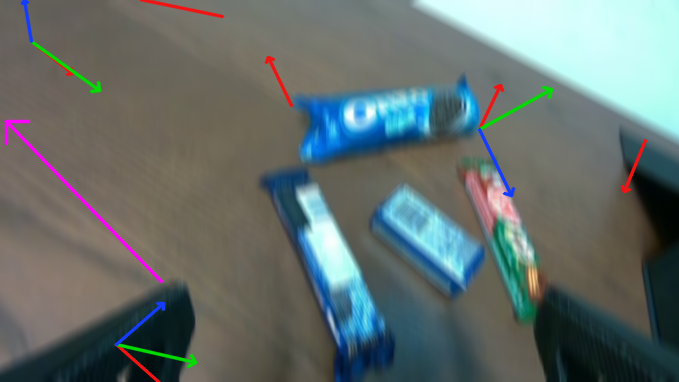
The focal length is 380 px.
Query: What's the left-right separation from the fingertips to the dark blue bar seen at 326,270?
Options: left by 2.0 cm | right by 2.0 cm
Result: left by 2.0 cm
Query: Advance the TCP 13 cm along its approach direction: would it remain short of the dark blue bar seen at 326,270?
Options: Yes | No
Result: No
